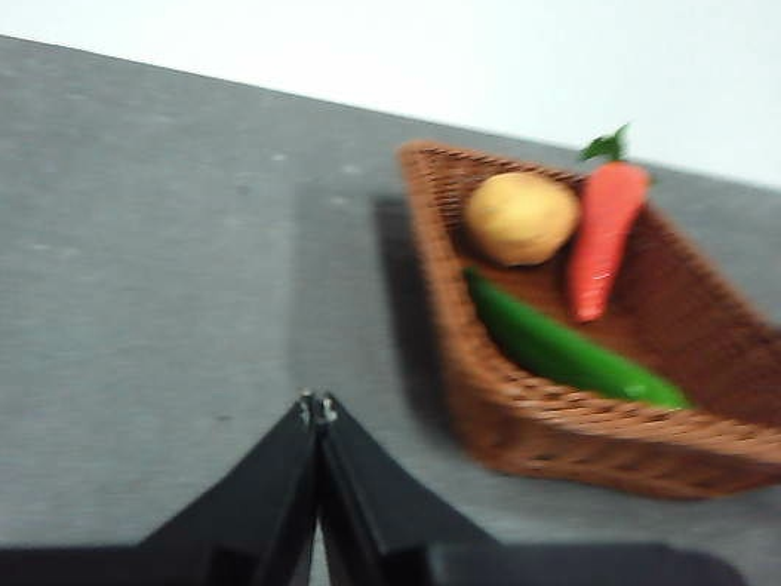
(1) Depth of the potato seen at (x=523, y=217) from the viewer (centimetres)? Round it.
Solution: 44 centimetres
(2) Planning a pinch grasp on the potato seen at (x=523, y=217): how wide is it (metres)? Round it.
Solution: 0.07 metres
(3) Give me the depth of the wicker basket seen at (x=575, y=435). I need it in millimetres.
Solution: 275 millimetres
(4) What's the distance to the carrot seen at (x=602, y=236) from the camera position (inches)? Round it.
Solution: 18 inches
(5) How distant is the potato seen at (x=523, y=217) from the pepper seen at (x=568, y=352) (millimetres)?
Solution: 118 millimetres
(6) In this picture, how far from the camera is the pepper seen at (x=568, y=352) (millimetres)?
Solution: 348 millimetres
